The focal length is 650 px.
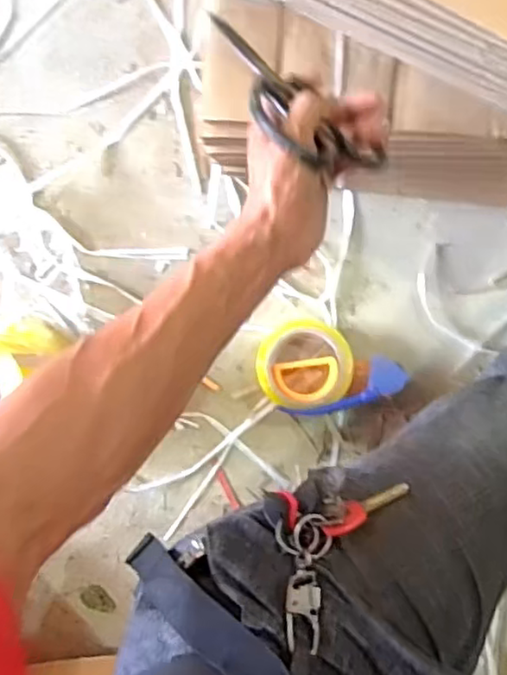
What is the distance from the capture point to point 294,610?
1.329 feet

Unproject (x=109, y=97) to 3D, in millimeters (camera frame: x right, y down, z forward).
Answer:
(-171, -280, 809)

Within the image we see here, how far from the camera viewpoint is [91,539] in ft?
2.74

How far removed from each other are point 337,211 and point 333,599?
48.1 cm

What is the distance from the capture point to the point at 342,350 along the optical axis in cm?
73.1

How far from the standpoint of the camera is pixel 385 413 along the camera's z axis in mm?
757

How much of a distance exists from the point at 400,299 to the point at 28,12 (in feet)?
1.85

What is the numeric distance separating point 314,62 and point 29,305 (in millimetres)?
445

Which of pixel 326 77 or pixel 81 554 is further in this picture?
pixel 81 554

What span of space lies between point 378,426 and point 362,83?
36.4 cm

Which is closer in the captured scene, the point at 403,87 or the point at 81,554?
the point at 403,87

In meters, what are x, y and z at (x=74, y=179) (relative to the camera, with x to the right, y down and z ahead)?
(-0.215, -0.185, 0.810)

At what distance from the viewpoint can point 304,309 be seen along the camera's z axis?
30.27 inches

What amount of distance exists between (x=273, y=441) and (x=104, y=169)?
38.5 cm

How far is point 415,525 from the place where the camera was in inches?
17.58

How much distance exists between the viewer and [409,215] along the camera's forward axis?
76.8 centimetres

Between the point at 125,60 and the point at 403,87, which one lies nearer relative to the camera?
the point at 403,87

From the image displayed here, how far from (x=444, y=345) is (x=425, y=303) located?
0.178 ft

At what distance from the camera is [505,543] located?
0.45 metres

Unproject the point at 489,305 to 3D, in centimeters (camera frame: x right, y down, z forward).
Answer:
(27.5, -3.4, 76.7)

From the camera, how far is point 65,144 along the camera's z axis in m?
0.82
